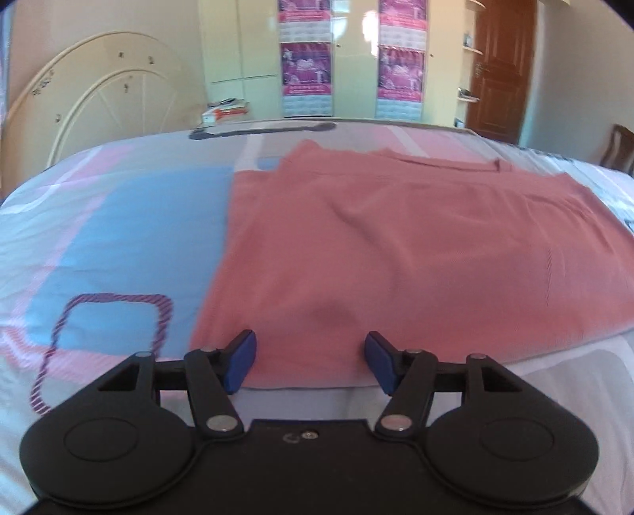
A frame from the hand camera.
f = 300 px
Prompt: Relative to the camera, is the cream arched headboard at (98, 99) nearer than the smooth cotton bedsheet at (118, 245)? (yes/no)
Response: no

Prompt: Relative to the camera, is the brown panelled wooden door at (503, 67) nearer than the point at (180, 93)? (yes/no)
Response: no

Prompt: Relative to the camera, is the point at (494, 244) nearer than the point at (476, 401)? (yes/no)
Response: no

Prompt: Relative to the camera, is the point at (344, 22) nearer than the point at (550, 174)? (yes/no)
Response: no

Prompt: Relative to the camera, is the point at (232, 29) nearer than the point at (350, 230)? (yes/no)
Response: no

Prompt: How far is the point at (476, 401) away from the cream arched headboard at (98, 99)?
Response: roughly 1.294 meters

